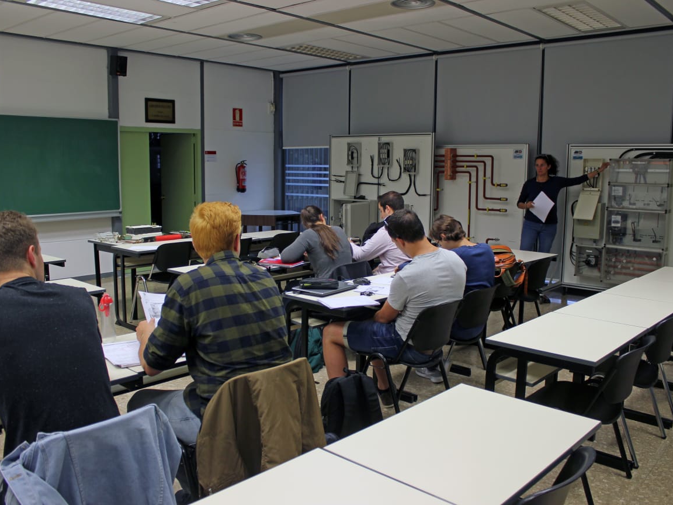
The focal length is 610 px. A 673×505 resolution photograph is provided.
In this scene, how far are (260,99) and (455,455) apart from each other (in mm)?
8366

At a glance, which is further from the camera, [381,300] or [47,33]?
[47,33]

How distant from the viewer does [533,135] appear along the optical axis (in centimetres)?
710

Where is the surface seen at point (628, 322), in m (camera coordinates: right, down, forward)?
(1.52, 0.36, 3.20)

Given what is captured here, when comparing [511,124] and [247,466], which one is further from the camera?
[511,124]

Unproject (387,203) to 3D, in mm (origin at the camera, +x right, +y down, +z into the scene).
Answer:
(414, -405, 4984)

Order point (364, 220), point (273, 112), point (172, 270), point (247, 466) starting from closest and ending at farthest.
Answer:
1. point (247, 466)
2. point (172, 270)
3. point (364, 220)
4. point (273, 112)

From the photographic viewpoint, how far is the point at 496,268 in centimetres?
459

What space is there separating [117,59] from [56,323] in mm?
6511

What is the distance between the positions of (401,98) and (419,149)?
0.94 metres

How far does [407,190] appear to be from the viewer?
7864 mm

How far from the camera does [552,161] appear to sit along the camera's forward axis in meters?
6.74

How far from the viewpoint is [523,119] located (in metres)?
7.16

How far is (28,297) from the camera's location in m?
1.68

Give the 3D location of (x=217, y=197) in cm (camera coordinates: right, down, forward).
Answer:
(-177, -82, 894)

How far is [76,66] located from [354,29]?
11.1ft

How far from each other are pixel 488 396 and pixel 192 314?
40.8 inches

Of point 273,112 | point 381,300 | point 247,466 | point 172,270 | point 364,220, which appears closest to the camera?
point 247,466

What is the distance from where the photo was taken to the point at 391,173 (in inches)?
316

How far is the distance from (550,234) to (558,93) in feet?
5.25

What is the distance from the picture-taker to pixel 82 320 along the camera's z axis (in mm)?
1739

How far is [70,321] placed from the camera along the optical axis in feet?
5.61

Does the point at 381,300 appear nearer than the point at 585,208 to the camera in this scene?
Yes
